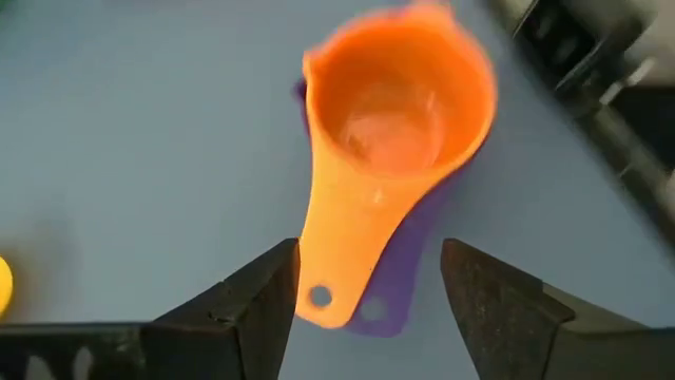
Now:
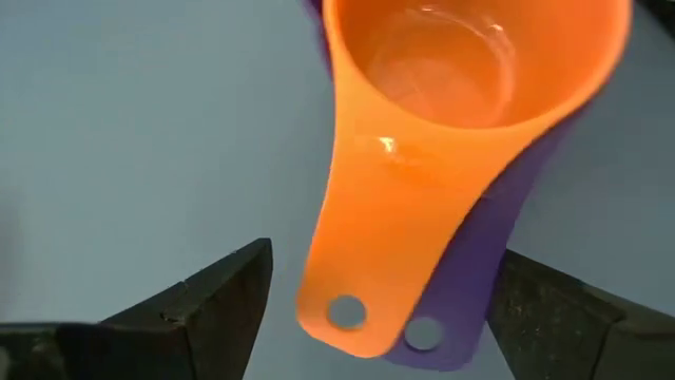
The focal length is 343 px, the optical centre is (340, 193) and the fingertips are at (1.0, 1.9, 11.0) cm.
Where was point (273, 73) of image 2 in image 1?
[267, 119]
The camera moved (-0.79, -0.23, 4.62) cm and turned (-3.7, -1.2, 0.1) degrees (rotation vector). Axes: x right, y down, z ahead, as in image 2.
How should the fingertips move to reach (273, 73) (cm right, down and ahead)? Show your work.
Same point in image 1: (267, 119)
Lens distortion: small
Corrected for the turn = (267, 119) rotated by (3.7, 1.2, -0.1) degrees = (273, 96)
Disparity in y = 96 - 73 = 23 px
Pixels from centre = 96 - 193 = -97 px
Depth = (focal length · move down - pixels from centre · move ahead) / disparity = (343 · (-0.23) - (-97) · 4.62) / 23 = (-78.89 - (-448.14)) / 23 = 369.25 / 23 = 16.1 cm
Right of the camera = (x - centre x) · depth / focal length = (273 - 340) · 16.1 / 343 = -3.1 cm
Down from the camera = (y - centre y) · depth / focal length = (73 - 193) · 16.1 / 343 = -5.6 cm
From the fingertips = (right, down, depth) - fingertips = (-3.1, -5.6, 16.1) - (1.0, 1.9, 11.0) = (-4.1, -7.5, 5.1) cm
If I closed now, would that point be between the fingertips? no
